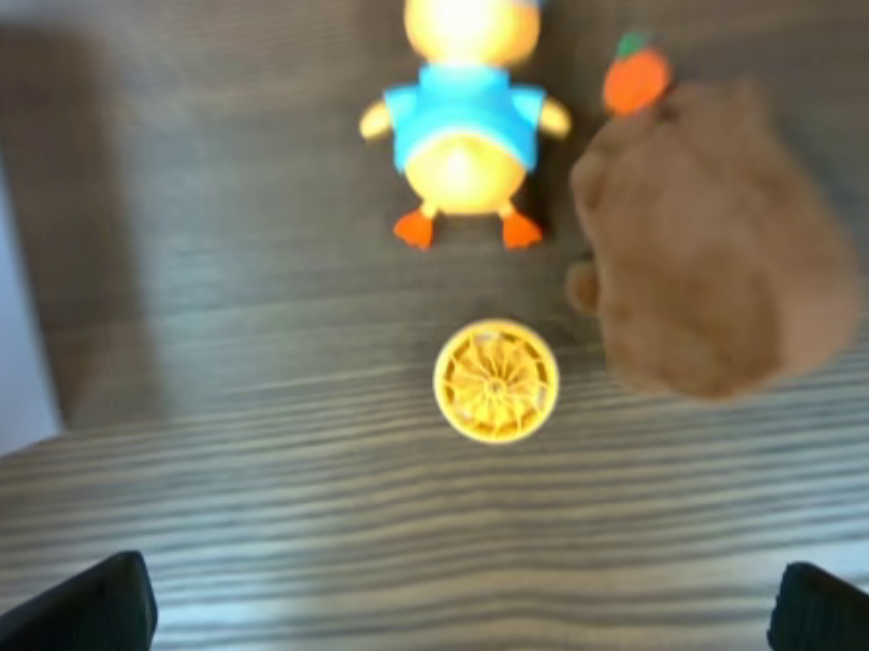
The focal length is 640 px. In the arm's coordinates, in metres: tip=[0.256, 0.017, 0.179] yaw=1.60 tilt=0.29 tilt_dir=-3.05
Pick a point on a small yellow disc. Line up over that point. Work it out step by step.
Small yellow disc: pixel (494, 362)
Going straight down, the gripper lands at: (483, 382)
Gap right in the image ≈ 0.004 m
Gap up in the image ≈ 0.008 m
Image right, in the arm's axes = (cos(yaw), sin(yaw)) = (cos(1.60), sin(1.60)) = (-0.029, 1.000)
Image up, in the arm's axes = (-sin(yaw), cos(yaw)) = (-1.000, -0.029)
Move = gap right × image right + gap up × image up = 0.004 × (-0.029, 1.000) + 0.008 × (-1.000, -0.029) = (-0.008, 0.004) m
Target = tip + move = (0.256, 0.017) + (-0.008, 0.004) = (0.248, 0.021) m
Length of the move = √((-0.008)² + 0.004²) = 0.009 m
Already lined up (within 0.02 m)? 0.009 < 0.02, so yes
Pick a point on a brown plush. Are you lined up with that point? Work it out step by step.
Brown plush: pixel (718, 286)
Going straight down, the gripper lands at: (483, 382)
Gap right in the image ≈ 0.074 m
Gap up in the image ≈ 0.042 m
Image right, in the arm's axes = (cos(yaw), sin(yaw)) = (cos(1.60), sin(1.60)) = (-0.029, 1.000)
Image up, in the arm's axes = (-sin(yaw), cos(yaw)) = (-1.000, -0.029)
Move = gap right × image right + gap up × image up = 0.074 × (-0.029, 1.000) + 0.042 × (-1.000, -0.029) = (-0.044, 0.073) m
Target = tip + move = (0.256, 0.017) + (-0.044, 0.073) = (0.212, 0.090) m
Length of the move = √((-0.044)² + 0.073²) = 0.085 m
Lined up (within 0.02 m)? 0.085 ≥ 0.02, so no
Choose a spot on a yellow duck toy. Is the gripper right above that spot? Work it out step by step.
Yellow duck toy: pixel (464, 118)
Going straight down, the gripper lands at: (483, 382)
Gap right in the image ≈ -0.007 m
Gap up in the image ≈ 0.099 m
Image right, in the arm's axes = (cos(yaw), sin(yaw)) = (cos(1.60), sin(1.60)) = (-0.029, 1.000)
Image up, in the arm's axes = (-sin(yaw), cos(yaw)) = (-1.000, -0.029)
Move = gap right × image right + gap up × image up = -0.007 × (-0.029, 1.000) + 0.099 × (-1.000, -0.029) = (-0.099, -0.010) m
Target = tip + move = (0.256, 0.017) + (-0.099, -0.010) = (0.157, 0.007) m
Length of the move = √((-0.099)² + (-0.010)²) = 0.100 m
Lined up (within 0.02 m)? 0.100 ≥ 0.02, so no
